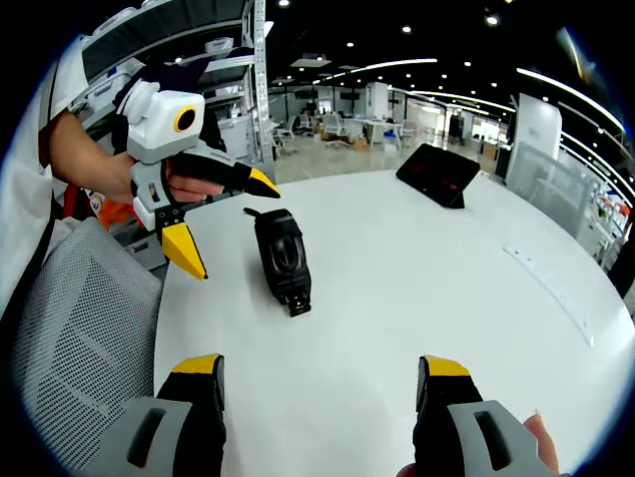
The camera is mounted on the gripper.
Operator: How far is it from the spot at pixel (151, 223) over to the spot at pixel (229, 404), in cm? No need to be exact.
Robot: Approx. 17 centimetres.
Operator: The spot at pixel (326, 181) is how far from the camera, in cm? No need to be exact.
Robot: Approx. 55 centimetres.
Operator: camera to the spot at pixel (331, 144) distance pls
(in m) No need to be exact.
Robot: Approx. 4.29 metres.
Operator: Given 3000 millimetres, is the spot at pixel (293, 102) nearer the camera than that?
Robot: No.
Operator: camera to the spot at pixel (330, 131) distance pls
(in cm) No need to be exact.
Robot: Approx. 448 centimetres.
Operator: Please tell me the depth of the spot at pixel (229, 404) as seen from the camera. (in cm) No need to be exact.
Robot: Approx. 13 centimetres.
